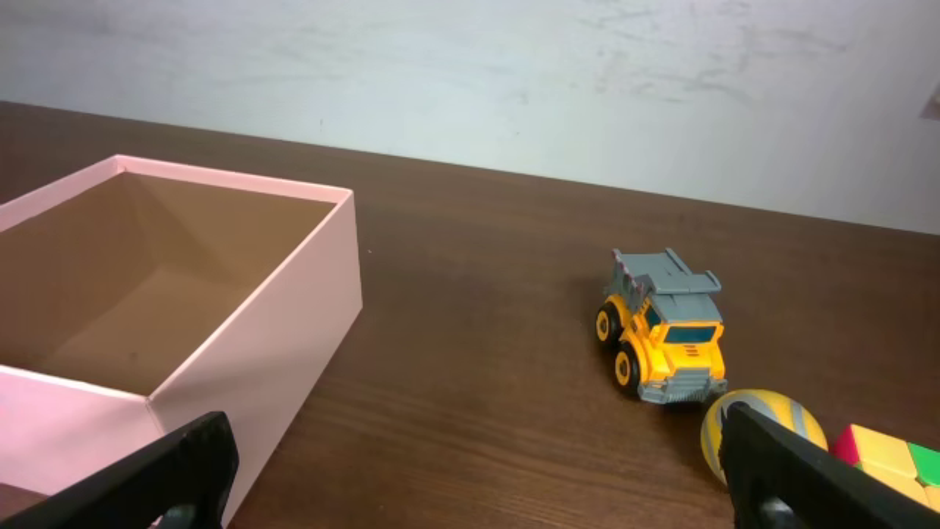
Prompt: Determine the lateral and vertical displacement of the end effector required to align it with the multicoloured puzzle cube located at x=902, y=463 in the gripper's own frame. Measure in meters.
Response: 0.210 m right, 0.112 m down

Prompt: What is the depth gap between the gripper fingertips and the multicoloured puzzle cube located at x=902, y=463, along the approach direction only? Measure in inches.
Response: 3.8 in

